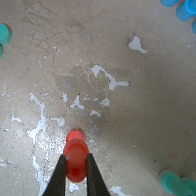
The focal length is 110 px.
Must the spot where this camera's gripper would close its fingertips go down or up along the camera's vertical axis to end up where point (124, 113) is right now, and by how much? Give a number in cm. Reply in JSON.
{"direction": "up", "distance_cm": 2.8}

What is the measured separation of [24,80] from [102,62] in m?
0.123

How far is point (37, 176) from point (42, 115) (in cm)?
8.4

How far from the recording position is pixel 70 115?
0.533 feet

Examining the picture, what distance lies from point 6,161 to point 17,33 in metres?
0.183

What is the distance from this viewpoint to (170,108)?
19.8cm

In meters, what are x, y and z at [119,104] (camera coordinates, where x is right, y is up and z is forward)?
(0.031, -0.010, 0.181)

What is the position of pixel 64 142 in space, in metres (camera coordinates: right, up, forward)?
(-0.051, -0.062, 0.159)

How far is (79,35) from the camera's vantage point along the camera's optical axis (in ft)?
0.557

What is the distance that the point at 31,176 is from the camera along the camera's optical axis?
147 mm

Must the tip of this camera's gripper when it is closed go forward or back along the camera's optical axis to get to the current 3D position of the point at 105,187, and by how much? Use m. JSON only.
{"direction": "back", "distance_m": 0.028}

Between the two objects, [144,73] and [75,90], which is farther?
[144,73]

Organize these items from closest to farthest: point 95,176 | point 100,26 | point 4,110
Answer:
point 95,176 → point 4,110 → point 100,26

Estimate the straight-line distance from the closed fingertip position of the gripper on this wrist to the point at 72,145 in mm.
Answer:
14

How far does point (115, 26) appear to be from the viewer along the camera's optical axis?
18.4 cm

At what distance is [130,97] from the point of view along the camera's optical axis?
185mm

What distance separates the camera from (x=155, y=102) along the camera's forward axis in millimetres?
193

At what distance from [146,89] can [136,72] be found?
0.029 m

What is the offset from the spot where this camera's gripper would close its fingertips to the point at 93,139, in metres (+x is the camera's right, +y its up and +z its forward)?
(0.011, -0.008, 0.076)

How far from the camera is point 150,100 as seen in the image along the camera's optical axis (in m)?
0.192

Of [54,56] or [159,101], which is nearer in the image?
[54,56]

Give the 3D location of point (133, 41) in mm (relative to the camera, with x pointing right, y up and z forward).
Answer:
(54, 83, 190)

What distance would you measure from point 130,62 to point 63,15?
4.95 inches

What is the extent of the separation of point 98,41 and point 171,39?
11.7 centimetres

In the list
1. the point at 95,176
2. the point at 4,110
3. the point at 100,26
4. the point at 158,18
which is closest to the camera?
the point at 95,176

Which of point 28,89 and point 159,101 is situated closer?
point 28,89

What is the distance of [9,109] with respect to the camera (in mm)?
142
